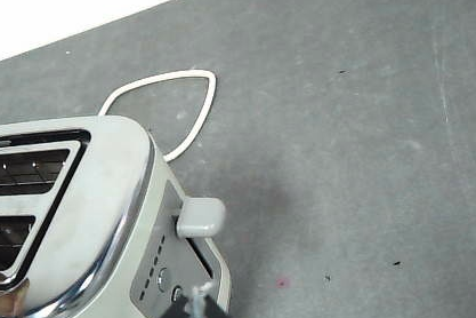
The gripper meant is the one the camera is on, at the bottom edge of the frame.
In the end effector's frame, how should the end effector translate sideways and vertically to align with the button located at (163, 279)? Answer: Left: 2.3 centimeters; down: 7.9 centimeters.
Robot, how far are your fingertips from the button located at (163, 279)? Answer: 17.2 centimeters.
